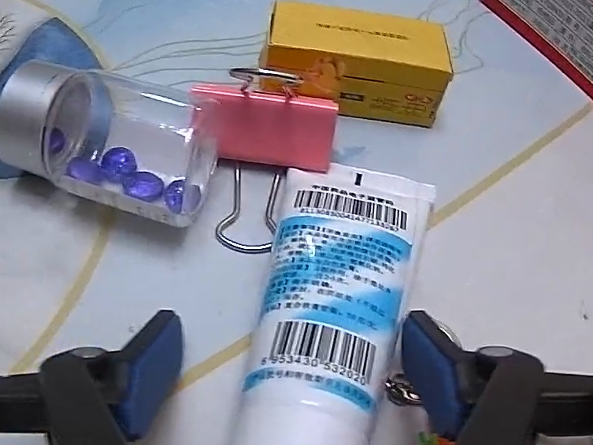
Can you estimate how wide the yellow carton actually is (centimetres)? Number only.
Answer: 4.2
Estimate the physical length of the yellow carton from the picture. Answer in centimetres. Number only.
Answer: 7.2
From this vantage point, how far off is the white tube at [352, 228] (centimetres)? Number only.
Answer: 18.1
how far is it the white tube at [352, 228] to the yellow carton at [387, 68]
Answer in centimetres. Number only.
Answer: 6.9
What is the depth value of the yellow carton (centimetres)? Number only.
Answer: 21.7
